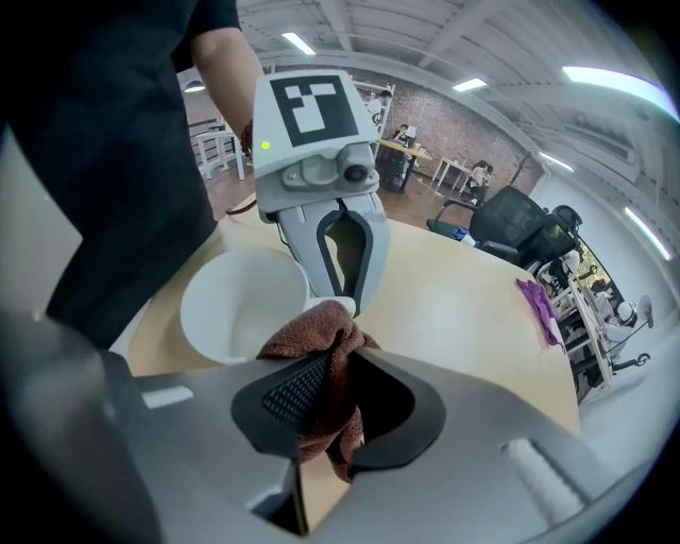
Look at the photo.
Please compute the straight-line distance between the spot at pixel (384, 191) and the spot at pixel (448, 262). Report lengths in cm. Answer: around 275.8 centimetres
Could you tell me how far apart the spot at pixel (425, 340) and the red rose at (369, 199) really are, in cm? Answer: red rose not visible
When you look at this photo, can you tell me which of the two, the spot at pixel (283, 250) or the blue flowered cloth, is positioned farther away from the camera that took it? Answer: can't see any blue flowered cloth
Does the photo show a brown cloth? (yes/no) Answer: yes
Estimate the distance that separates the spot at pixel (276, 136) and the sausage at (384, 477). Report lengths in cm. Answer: not found
Tell me the distance from the viewpoint to the spot at pixel (250, 176). Report lengths in cm. Answer: around 211.6 centimetres
